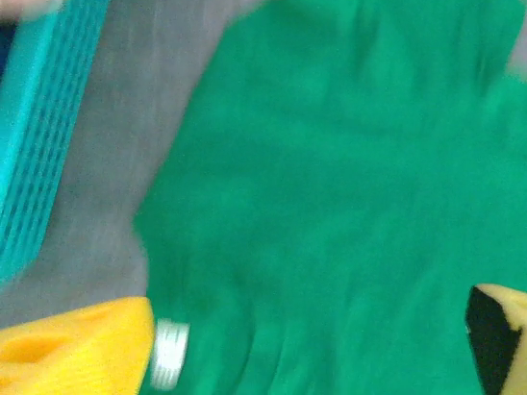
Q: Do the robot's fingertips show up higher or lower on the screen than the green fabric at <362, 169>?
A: Lower.
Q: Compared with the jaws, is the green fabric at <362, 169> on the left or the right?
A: Right.
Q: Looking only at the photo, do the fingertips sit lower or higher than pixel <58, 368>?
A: Higher.
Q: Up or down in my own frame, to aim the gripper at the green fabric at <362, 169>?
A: Down.
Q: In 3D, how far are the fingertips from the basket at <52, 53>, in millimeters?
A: Approximately 174 millimeters.
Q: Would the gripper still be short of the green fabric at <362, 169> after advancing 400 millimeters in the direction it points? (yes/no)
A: No.
